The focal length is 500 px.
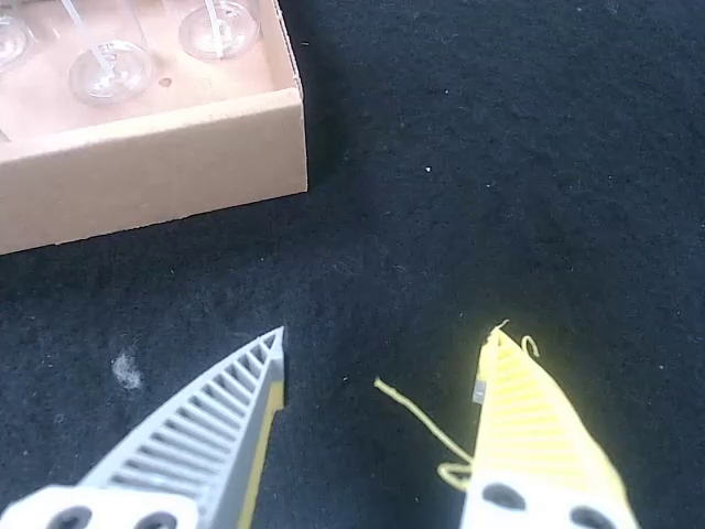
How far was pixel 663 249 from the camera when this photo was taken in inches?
8.15

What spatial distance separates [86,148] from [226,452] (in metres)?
0.12

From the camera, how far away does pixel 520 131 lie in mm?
235

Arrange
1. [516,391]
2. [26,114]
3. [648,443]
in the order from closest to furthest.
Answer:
[516,391] < [648,443] < [26,114]

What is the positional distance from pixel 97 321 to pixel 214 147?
8.1 cm

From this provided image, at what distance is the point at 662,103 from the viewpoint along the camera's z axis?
0.796ft

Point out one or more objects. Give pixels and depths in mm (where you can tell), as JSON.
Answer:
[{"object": "box", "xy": [153, 165], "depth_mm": 181}, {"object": "loose yellow thread", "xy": [425, 420]}]

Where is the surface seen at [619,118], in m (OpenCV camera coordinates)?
(0.133, -0.066, 0.238)

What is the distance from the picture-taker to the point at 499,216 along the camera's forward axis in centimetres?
21.4

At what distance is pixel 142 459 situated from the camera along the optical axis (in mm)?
84

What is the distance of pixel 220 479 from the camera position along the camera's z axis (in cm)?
8.2

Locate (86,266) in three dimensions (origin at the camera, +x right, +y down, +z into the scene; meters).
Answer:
(-0.102, 0.004, 0.204)

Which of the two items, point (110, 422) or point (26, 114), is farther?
point (26, 114)

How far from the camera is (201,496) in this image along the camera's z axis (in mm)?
78

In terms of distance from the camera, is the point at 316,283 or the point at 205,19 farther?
the point at 205,19

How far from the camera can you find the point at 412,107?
24.2cm

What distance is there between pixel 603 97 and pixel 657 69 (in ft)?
0.12

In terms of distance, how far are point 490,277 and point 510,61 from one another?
122 millimetres
